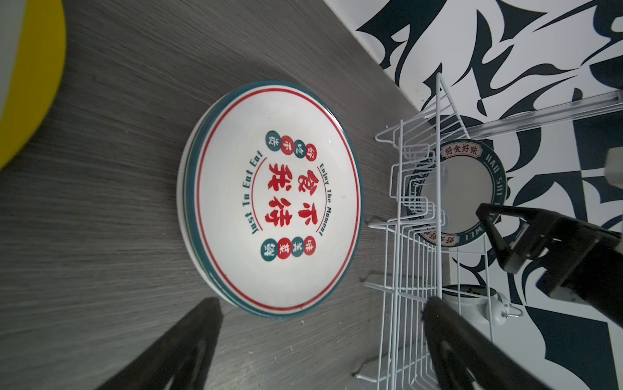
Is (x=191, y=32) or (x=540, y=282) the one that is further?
(x=540, y=282)

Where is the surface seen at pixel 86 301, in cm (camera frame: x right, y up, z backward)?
(-13.4, -6.2, -12.6)

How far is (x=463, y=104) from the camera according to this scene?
0.62 meters

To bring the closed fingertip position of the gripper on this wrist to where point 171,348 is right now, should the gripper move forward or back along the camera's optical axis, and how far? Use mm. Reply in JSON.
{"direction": "back", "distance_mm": 24}

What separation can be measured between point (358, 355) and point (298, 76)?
1.183 ft

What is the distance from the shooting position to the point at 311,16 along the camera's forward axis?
0.983 feet

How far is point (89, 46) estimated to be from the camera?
136 millimetres

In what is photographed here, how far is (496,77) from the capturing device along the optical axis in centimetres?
51.6

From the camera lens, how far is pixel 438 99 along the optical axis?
0.30m

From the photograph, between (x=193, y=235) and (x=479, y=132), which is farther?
(x=479, y=132)

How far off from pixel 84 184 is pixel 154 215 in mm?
40

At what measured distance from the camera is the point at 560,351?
0.53 metres

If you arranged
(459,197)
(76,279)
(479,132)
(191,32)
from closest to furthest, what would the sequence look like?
(76,279), (191,32), (459,197), (479,132)

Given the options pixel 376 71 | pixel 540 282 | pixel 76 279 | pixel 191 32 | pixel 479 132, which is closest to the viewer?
pixel 76 279

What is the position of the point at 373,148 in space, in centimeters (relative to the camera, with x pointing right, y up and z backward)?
(10.0, 6.5, -39.0)

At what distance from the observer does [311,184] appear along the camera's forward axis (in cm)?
24.7

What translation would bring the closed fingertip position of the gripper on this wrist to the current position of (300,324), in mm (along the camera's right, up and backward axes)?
(-18, -91, -145)

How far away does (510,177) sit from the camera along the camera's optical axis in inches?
25.01

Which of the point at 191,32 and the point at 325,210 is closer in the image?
the point at 191,32

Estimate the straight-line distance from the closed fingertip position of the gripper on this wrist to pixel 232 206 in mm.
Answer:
115

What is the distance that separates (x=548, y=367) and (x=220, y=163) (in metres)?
0.86

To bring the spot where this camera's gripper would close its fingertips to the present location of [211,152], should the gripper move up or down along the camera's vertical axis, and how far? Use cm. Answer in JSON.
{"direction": "up", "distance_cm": 7.6}

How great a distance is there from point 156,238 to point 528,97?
834mm

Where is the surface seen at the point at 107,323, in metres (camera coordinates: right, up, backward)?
(-0.127, -0.077, -0.131)

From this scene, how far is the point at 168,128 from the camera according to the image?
165mm

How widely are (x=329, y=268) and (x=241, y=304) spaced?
106 millimetres

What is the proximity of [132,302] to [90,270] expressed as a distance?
30 millimetres
